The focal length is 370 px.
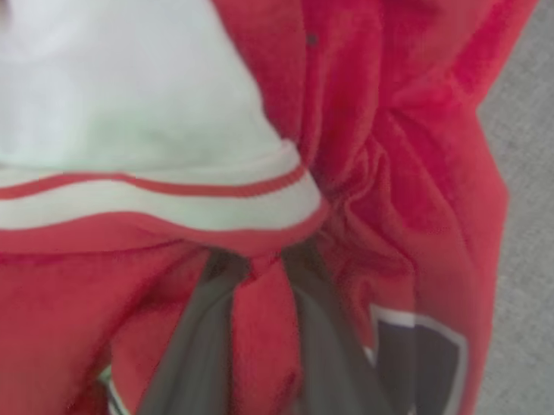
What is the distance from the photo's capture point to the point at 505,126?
105 millimetres

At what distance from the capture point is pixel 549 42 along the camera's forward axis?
0.10m

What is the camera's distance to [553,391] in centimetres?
12.4

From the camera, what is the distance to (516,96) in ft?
0.34

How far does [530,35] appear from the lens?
10.2cm

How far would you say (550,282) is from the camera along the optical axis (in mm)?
115

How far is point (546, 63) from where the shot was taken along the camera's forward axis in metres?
0.10

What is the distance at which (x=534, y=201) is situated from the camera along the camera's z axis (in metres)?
0.11
